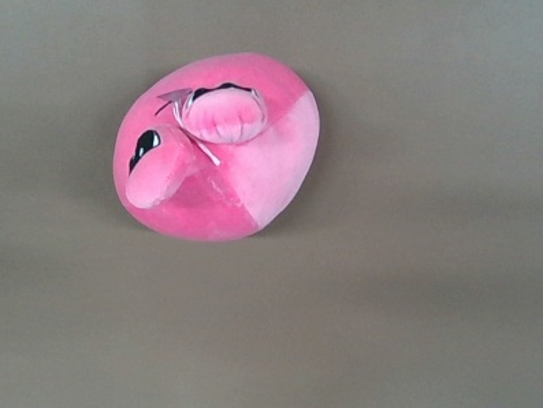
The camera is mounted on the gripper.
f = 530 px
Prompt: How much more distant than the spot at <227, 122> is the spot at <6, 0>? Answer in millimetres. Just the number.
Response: 154

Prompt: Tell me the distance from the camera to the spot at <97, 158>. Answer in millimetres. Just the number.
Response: 535

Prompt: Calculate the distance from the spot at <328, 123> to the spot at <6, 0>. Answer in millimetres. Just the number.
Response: 322

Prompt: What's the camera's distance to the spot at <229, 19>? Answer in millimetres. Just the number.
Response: 505

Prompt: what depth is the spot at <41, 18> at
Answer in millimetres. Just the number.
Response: 500

